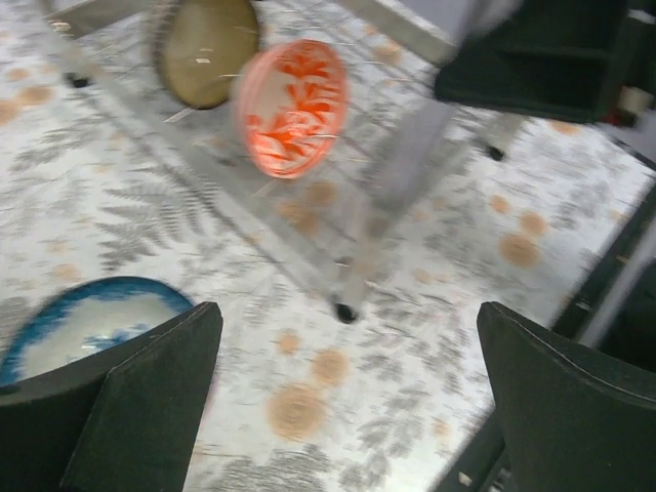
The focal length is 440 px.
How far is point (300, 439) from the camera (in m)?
0.318
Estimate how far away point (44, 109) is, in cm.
43.7
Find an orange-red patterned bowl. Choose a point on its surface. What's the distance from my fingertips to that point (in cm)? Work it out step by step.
Where the fingertips would meet: at (352, 306), depth ≈ 14.9 cm
Orange-red patterned bowl: at (291, 105), depth ≈ 40.6 cm
Forward = object depth - fingertip depth = 40.6 - 14.9 = 25.7 cm
Right of the fingertips ≈ -6.0 cm
Down from the fingertips ≈ -15.3 cm
Total distance = √(forward² + right² + down²) = √(25.7² + (-6.0)² + (-15.3)²) = 30.5 cm
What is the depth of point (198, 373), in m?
0.125
